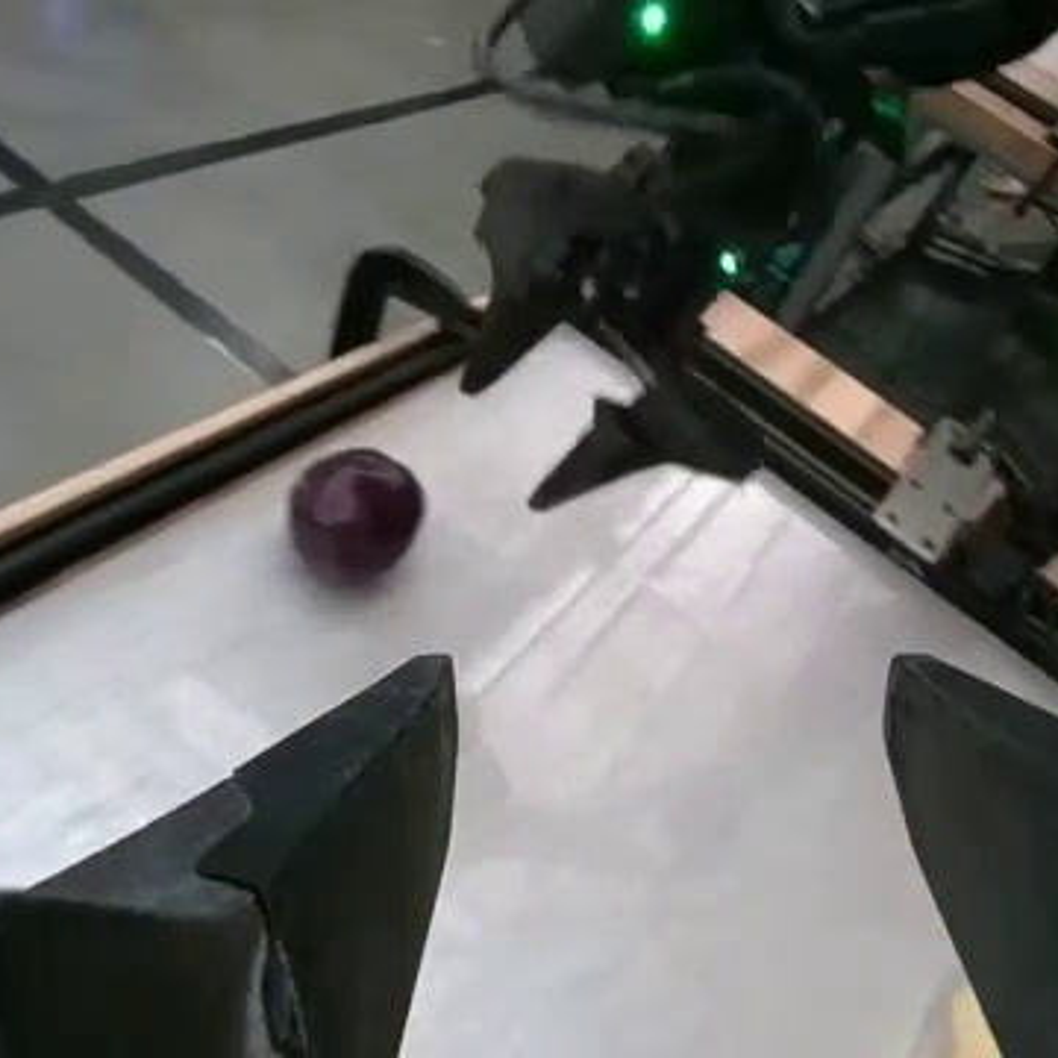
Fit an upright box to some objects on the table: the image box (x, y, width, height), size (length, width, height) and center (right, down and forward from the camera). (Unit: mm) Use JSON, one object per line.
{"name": "dark purple ball", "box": [291, 450, 135, 135], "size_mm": [59, 53, 55], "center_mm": [-89, -1, 483]}

